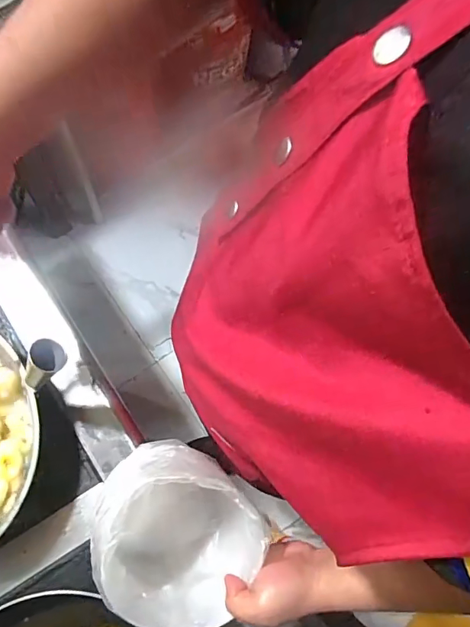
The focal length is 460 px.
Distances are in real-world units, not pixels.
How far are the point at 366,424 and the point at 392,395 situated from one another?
22 millimetres

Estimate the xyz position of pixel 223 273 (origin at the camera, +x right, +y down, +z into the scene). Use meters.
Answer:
(-0.011, -0.024, 0.325)

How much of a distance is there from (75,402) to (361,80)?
464 millimetres

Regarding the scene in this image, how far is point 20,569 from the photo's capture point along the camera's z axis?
1.563 ft

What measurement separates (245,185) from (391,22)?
5.29 inches

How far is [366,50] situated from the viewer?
0.697 ft

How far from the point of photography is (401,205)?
172 mm

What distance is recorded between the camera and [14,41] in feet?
0.959

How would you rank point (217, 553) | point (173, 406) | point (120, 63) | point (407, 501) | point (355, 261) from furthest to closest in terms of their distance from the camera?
point (173, 406) > point (217, 553) > point (120, 63) > point (407, 501) > point (355, 261)

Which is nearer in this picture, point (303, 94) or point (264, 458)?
point (303, 94)

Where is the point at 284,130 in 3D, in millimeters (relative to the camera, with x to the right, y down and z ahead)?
(24, -98, 276)

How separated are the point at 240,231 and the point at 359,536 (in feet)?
0.649

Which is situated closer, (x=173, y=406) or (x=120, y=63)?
(x=120, y=63)

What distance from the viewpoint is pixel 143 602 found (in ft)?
1.234

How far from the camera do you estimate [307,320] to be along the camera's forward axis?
9.78 inches

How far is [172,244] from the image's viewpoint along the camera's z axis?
1.476 metres

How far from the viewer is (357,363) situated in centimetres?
23.0

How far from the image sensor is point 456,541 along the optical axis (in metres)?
0.210

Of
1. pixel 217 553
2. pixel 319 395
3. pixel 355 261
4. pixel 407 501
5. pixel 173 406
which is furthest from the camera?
pixel 173 406

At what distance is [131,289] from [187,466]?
3.576ft

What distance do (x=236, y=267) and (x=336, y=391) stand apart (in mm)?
107

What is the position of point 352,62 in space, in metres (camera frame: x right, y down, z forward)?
(0.047, -0.105, 0.221)
